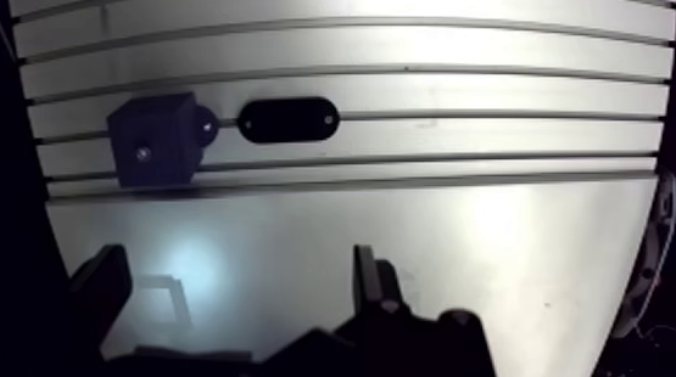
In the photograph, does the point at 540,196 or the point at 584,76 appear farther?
the point at 540,196

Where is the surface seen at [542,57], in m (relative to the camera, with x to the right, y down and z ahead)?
(0.226, -0.145, 0.466)

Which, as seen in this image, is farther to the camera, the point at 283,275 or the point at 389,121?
the point at 283,275

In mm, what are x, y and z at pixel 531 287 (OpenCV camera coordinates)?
(261, 132, 580)

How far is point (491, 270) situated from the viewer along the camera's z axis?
56.5 cm

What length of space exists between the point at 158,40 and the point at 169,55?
20 mm

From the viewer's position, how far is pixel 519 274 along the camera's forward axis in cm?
56.9

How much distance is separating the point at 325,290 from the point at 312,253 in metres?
0.06

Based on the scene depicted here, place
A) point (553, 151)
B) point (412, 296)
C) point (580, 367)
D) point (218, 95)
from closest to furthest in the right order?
point (218, 95) → point (553, 151) → point (412, 296) → point (580, 367)

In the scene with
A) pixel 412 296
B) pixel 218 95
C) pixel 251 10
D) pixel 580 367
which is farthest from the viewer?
pixel 580 367

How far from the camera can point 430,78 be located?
47.3cm

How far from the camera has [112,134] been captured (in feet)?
1.34

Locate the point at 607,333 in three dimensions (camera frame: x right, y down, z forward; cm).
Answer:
(43.4, 22.9, 63.2)

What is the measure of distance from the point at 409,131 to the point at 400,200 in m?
0.08

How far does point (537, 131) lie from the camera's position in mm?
504

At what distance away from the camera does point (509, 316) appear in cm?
60.0

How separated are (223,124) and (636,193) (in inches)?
20.70

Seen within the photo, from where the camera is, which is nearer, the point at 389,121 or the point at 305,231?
the point at 389,121

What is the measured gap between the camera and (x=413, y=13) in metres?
0.44

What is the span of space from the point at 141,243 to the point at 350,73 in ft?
1.03

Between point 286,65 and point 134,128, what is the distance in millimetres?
164

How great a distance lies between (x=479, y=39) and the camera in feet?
1.50

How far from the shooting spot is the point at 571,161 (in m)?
0.52
